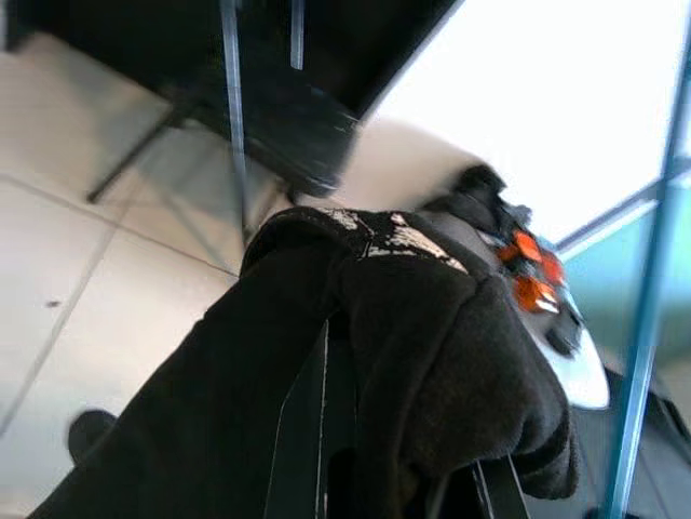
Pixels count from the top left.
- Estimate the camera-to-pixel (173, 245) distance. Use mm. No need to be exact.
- ~962 mm
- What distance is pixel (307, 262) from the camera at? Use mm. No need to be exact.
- ~123 mm
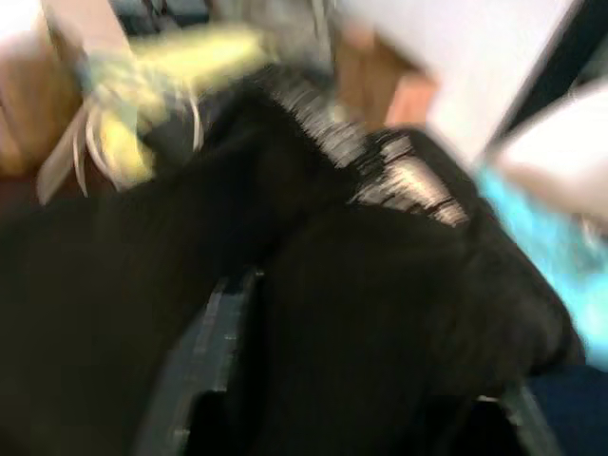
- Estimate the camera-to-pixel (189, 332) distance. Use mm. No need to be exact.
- ~76 mm
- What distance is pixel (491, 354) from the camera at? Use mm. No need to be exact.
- ~69 mm
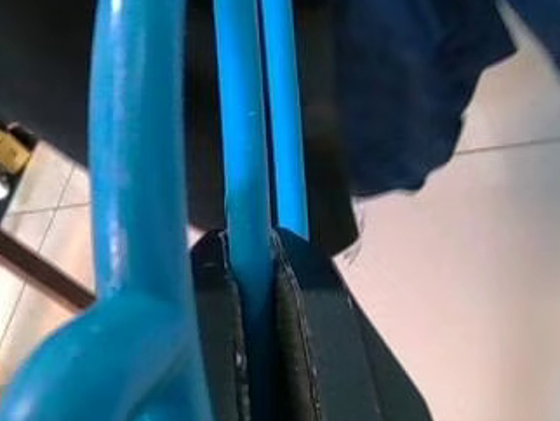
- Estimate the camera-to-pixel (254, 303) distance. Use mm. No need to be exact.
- ~90 mm
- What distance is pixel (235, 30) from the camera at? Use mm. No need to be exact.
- ~101 mm
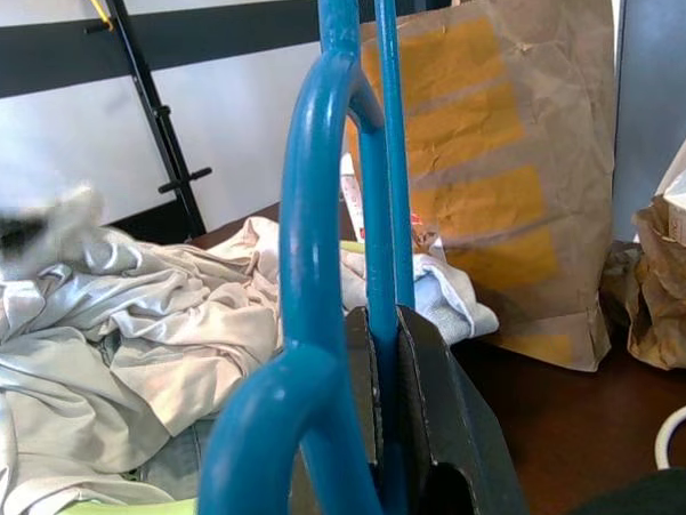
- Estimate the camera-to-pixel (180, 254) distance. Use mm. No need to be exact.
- ~402 mm
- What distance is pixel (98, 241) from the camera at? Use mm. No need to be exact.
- ~337 mm
